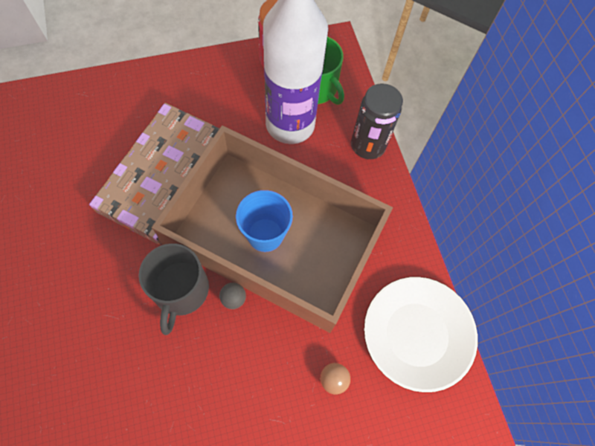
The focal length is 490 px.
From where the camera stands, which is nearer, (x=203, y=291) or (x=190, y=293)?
(x=190, y=293)

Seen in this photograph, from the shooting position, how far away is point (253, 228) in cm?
79.8

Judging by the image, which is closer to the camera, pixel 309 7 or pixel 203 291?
pixel 309 7

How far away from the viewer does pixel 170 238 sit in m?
0.723

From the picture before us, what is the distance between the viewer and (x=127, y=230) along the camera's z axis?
79.5 cm

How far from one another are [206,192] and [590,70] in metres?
0.711

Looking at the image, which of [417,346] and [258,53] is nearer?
[417,346]

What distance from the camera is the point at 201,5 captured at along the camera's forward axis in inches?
85.57

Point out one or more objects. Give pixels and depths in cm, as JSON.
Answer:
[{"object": "cup", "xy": [264, 219], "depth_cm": 80.5}, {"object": "jar", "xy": [376, 120], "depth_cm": 75.2}, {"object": "ball", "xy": [232, 296], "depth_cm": 72.3}, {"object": "plate", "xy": [421, 334], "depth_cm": 74.9}]

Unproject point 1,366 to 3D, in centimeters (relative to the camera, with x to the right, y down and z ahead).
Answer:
(-42.7, 20.6, 71.0)

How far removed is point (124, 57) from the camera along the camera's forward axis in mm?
2051

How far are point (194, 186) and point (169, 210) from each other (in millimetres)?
67

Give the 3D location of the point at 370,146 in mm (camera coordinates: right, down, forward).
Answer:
(120, -128, 816)

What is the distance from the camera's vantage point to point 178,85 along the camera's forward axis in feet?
2.967

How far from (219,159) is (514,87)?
69.9 cm

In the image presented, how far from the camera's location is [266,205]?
2.527ft

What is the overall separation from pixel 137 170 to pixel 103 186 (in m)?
0.073

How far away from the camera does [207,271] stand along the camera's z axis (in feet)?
2.544
